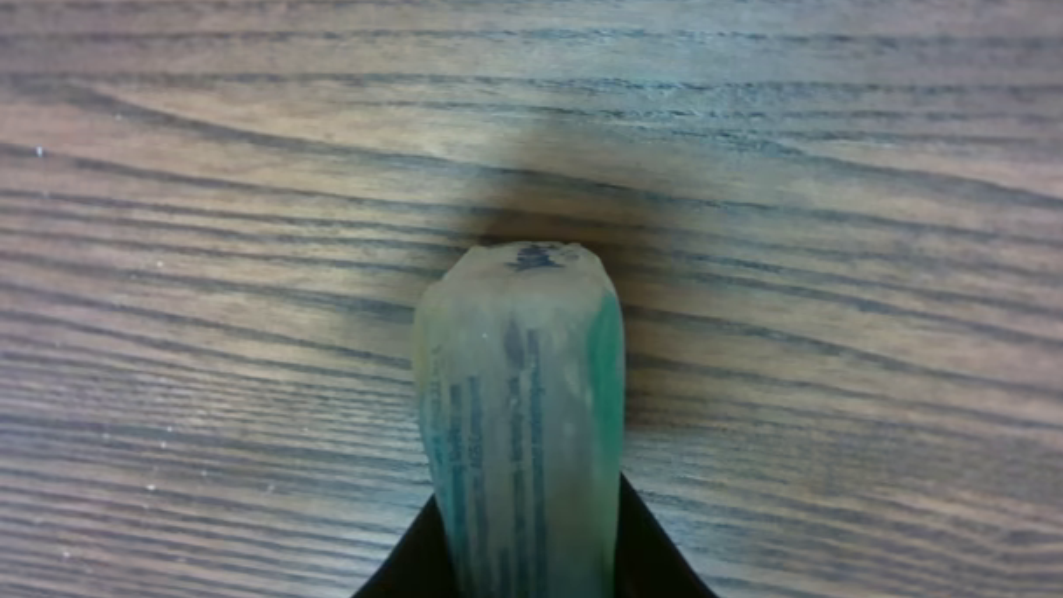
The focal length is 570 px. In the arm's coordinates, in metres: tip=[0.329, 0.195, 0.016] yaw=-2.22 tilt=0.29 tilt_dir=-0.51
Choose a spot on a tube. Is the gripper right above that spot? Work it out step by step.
Tube: pixel (520, 413)
Spot straight below the gripper: (552, 494)
Gap right in the image ≈ -0.003 m
Gap up in the image ≈ 0.024 m
Image right, in the arm's axes = (cos(yaw), sin(yaw)) = (cos(-2.22), sin(-2.22)) = (-0.605, -0.797)
Image up, in the arm's axes = (-sin(yaw), cos(yaw)) = (0.797, -0.605)
Move = gap right * image right + gap up * image up = -0.003 * (-0.605, -0.797) + 0.024 * (0.797, -0.605) = (0.021, -0.012) m
Goal = tip + move = (0.329, 0.195) + (0.021, -0.012) = (0.350, 0.183) m
Distance to move = sqrt(0.021^2 + (-0.012)^2) = 0.024 m
Lined up (within 0.02 m)? 0.024 >= 0.02, so no
